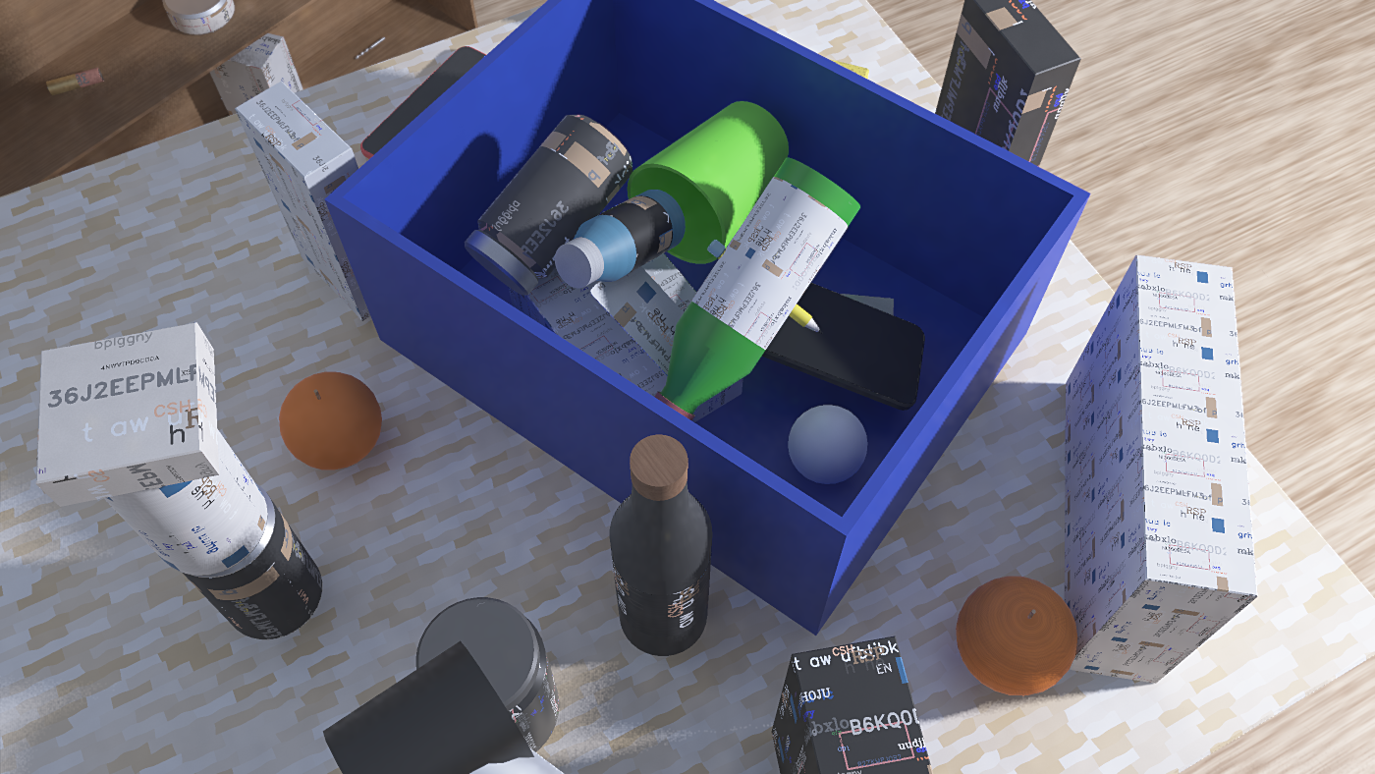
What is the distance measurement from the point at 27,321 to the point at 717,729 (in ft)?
2.02

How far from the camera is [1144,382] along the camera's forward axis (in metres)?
0.73

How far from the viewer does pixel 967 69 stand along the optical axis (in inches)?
35.32

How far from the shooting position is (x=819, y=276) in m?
0.96

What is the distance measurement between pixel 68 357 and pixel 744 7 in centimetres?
71.2

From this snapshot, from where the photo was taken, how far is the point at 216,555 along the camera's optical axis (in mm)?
685

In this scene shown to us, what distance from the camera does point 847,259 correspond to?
97.0 centimetres

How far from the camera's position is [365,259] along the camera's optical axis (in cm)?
82.1

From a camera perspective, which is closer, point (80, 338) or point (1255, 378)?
point (80, 338)

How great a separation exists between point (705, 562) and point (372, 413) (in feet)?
0.93

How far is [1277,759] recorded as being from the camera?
139.6 cm

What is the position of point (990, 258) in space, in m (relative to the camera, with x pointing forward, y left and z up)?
(0.888, -0.222, 0.094)

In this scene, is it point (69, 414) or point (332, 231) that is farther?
point (332, 231)

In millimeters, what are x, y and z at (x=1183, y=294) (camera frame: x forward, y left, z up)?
(760, -312, 58)

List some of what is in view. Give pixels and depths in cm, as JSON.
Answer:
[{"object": "ball", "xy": [827, 444], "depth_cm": 82.7}, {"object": "box", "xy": [127, 414], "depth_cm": 58.9}]

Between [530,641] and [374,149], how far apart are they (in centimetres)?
50.5

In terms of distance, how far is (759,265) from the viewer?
0.77 metres

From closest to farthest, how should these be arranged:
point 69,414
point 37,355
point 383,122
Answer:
1. point 69,414
2. point 37,355
3. point 383,122
